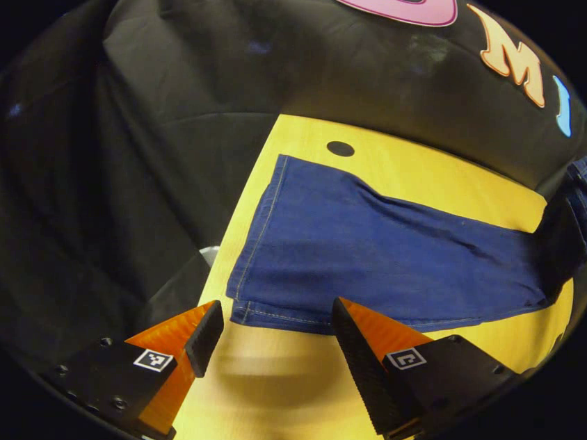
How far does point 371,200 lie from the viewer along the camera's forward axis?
0.259 metres

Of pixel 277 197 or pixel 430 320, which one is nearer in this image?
pixel 430 320

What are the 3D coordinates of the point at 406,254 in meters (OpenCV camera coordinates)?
(0.127, 0.044, 0.224)

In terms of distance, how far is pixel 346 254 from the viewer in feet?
0.707

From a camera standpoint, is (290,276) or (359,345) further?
(290,276)

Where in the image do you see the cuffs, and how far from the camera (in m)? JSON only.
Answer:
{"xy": [277, 312], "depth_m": 0.169}

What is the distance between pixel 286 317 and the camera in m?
0.168

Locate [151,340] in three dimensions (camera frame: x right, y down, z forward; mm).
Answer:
(-65, 66, 74)

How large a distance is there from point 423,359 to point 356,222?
0.197 meters

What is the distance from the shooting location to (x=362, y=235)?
234 mm

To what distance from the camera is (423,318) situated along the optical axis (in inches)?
6.74

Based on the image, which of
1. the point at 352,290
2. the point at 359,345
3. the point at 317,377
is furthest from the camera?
the point at 352,290

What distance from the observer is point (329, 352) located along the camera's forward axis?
0.154m

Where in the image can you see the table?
[263, 392]

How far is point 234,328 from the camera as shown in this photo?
0.521ft

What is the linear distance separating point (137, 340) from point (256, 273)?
127mm

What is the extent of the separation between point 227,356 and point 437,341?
15.3 cm

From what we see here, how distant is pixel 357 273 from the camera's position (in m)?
0.202

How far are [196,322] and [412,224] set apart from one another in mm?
251

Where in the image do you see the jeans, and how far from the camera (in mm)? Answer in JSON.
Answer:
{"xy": [375, 253], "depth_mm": 221}
